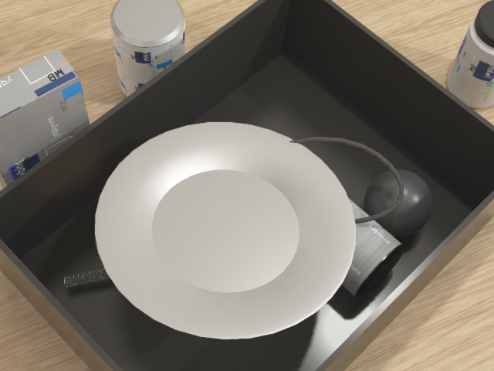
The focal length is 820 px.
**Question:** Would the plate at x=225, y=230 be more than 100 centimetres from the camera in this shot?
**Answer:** No

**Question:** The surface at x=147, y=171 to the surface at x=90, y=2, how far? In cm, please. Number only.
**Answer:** 30.7

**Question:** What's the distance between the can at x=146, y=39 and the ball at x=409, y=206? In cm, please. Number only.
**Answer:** 30.0

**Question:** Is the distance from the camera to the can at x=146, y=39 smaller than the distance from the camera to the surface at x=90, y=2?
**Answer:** Yes

